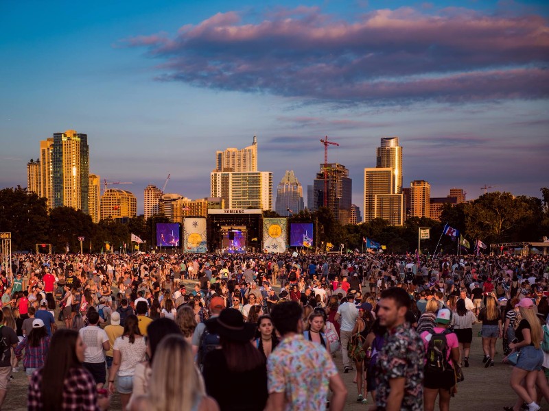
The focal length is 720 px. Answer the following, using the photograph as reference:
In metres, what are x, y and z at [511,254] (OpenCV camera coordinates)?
(25.09, 5.19, 75.69)

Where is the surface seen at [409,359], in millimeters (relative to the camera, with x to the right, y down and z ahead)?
(986, 1127, 5230)

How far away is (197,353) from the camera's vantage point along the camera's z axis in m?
7.42

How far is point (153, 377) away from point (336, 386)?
5.53ft

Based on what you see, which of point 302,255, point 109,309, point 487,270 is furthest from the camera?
point 302,255

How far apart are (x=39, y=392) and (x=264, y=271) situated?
29.9m

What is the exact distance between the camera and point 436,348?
306 inches

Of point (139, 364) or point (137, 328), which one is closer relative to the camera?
point (139, 364)

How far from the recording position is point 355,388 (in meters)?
12.3

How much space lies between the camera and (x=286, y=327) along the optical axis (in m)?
5.34

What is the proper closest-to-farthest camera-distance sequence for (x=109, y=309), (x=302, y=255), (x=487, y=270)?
(x=109, y=309), (x=487, y=270), (x=302, y=255)

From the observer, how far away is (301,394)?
198 inches

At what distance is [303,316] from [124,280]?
14.1m

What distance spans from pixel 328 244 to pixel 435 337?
69.8 m

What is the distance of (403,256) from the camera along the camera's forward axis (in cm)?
6588

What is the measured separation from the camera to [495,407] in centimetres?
1059

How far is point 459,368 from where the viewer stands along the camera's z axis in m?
8.30

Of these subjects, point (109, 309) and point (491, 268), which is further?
point (491, 268)

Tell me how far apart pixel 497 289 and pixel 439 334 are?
21.0 meters

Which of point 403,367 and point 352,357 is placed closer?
point 403,367

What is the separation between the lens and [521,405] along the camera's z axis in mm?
9922

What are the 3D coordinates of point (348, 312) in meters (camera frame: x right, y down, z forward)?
(1.34, 1.94, 12.97)

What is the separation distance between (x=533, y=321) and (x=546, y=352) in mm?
770
